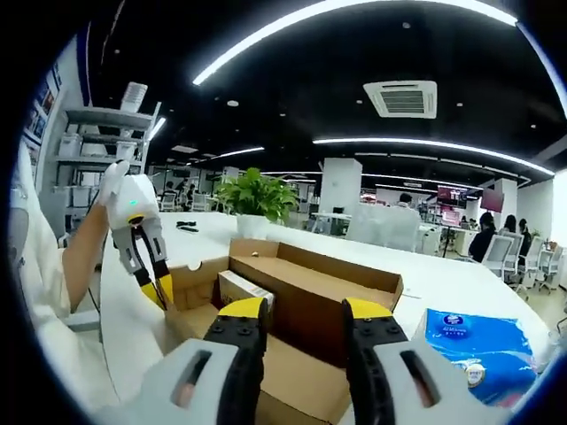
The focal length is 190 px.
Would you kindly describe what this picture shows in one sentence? A gripper with yellow-tipped fingers is held over an open cardboard box on a white table, with a blue pack to the right, another gripper at the left, and an office with people in the background.
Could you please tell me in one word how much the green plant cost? Unknown
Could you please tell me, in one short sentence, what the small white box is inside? The small white box is in the open brown cardboard box.
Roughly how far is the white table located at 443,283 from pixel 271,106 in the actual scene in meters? around 3.50 m
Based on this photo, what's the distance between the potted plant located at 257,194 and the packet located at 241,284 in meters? around 0.53 m
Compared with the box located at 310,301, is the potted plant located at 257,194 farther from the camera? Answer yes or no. yes
